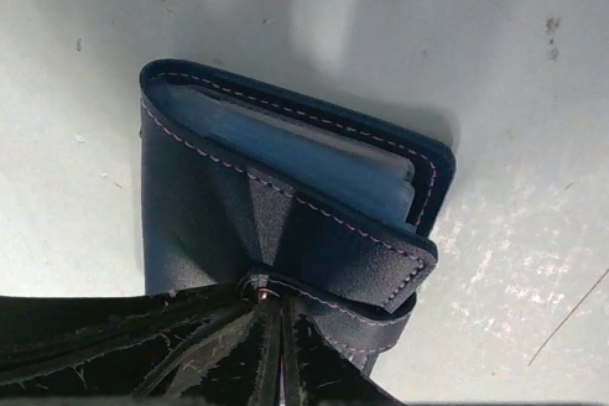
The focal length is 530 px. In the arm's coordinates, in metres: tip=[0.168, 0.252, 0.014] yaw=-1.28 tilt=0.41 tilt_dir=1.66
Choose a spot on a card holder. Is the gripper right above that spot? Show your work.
Card holder: at (293, 187)
Going straight down, the gripper lands at: (303, 269)
Error right in the image ≈ 0.003 m
Error up in the image ≈ 0.044 m
Image right, in the arm's axes = (cos(yaw), sin(yaw)) = (cos(-1.28), sin(-1.28)) = (0.287, -0.958)
Image up, in the arm's axes = (-sin(yaw), cos(yaw)) = (0.958, 0.287)
Move = error right × image right + error up × image up = 0.003 × (0.287, -0.958) + 0.044 × (0.958, 0.287) = (0.043, 0.010) m
Target = tip + move = (0.168, 0.252) + (0.043, 0.010) = (0.211, 0.262) m
Distance to move = √(0.043² + 0.010²) = 0.044 m
Lined up (within 0.02 m)? 0.044 ≥ 0.02, so no
